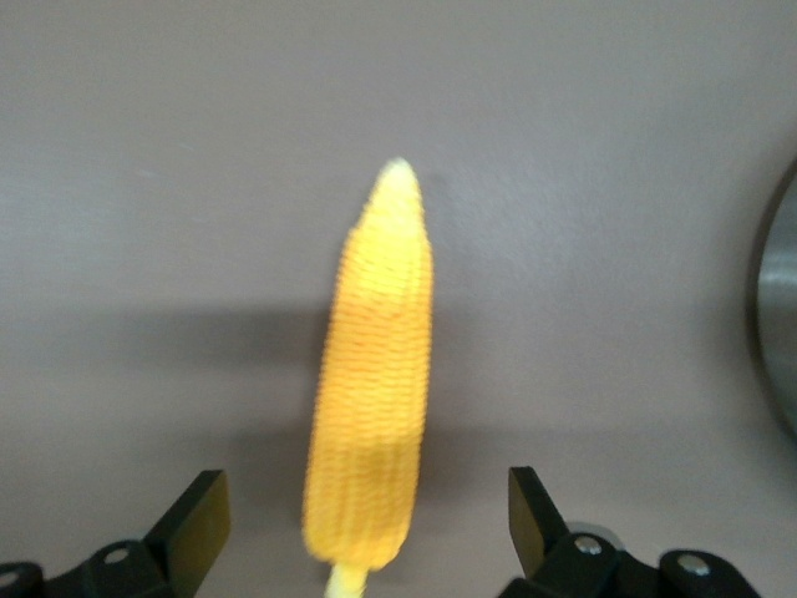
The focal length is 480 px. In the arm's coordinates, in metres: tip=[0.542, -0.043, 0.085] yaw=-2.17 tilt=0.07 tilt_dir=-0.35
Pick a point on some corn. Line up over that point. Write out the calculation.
Corn: pixel (361, 482)
Where the gripper would land: (376, 439)
Offset right in the picture ≈ -0.006 m
Offset up in the picture ≈ -0.018 m
Picture right, in the arm's axes = (cos(yaw), sin(yaw)) = (cos(-2.17), sin(-2.17)) = (-0.564, -0.826)
Picture up, in the arm's axes = (-sin(yaw), cos(yaw)) = (0.826, -0.564)
Move = offset right × picture right + offset up × picture up = -0.006 × (-0.564, -0.826) + (-0.018) × (0.826, -0.564) = (-0.011, 0.015) m
New position = tip + move = (0.542, -0.043) + (-0.011, 0.015) = (0.531, -0.028) m
Length of the move = √((-0.011)² + 0.015²) = 0.019 m
Lined up before moving (within 0.02 m)? 0.019 < 0.02, so yes
